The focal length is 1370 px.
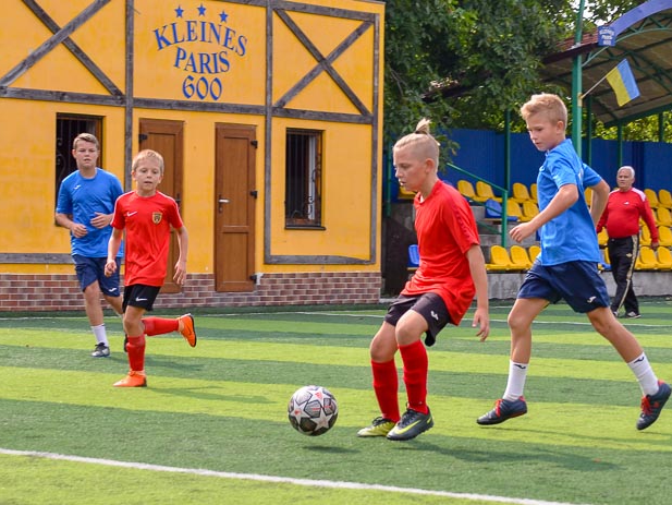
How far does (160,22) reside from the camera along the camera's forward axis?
2027 centimetres

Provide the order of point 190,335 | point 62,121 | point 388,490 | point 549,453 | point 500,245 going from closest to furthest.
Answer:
1. point 388,490
2. point 549,453
3. point 190,335
4. point 62,121
5. point 500,245

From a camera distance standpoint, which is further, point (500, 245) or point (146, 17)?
point (500, 245)

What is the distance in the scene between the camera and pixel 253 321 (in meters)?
17.6

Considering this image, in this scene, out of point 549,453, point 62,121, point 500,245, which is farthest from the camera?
point 500,245

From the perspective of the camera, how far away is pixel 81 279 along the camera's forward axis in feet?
40.2

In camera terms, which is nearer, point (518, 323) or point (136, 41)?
point (518, 323)

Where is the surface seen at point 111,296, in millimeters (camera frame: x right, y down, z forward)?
(-2022, 393, 12373)

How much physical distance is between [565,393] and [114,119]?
11393 millimetres

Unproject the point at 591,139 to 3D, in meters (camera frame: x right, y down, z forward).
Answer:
(6.10, -2.70, 32.62)

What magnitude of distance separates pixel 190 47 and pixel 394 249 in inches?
253

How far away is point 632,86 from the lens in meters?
26.3

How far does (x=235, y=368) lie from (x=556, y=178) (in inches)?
168

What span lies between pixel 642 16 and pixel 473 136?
5655mm

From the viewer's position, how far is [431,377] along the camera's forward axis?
425 inches

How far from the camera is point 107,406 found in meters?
8.77

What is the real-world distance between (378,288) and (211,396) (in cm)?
1348

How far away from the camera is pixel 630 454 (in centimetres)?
705

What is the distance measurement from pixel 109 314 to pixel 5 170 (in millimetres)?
2423

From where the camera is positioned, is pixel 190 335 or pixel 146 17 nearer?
pixel 190 335

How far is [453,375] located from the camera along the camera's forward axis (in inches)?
433

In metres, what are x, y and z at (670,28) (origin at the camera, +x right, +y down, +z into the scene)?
(6.52, -4.35, 26.69)

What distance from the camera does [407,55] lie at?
990 inches
